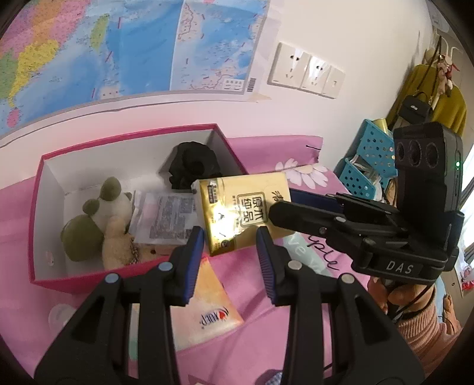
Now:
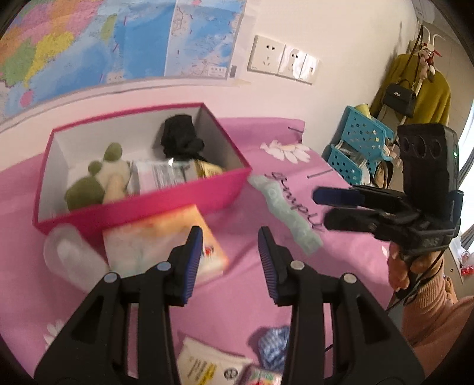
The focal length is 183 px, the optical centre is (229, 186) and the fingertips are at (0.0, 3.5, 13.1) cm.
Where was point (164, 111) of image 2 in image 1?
[169, 135]
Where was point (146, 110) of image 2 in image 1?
[148, 135]
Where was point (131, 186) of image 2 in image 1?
[133, 227]
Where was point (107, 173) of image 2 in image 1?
[104, 213]
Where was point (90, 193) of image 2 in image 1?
[87, 238]
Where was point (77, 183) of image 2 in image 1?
[72, 224]
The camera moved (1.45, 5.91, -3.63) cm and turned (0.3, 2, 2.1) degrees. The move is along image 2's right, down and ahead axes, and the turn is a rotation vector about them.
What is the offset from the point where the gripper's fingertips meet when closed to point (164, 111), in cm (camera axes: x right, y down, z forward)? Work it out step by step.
Match in image 1: (169, 135)
Lens distortion: too large to triangulate
Depth ≈ 28.3 cm
Right of the camera ≈ -11.4 cm
Down from the camera ≈ -12.9 cm
Offset = (right, down, depth) - fingertips = (-11.4, -12.9, 28.3) - (0.0, 3.5, 13.1) = (-11.4, -16.4, 15.2) cm
Between the fingers? no
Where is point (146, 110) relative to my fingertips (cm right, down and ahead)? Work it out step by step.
Match in image 1: (148, 135)
Lens distortion: too large to triangulate
Depth ≈ 26.3 cm
Right of the camera ≈ -13.9 cm
Down from the camera ≈ -12.6 cm
Offset = (right, down, depth) - fingertips = (-13.9, -12.6, 26.3) - (0.0, 3.5, 13.1) = (-13.9, -16.1, 13.2) cm
Between the fingers? no
